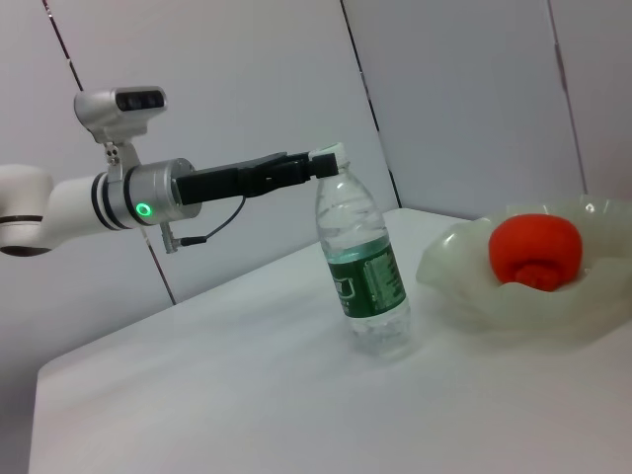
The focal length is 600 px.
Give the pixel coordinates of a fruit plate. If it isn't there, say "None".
(465, 286)

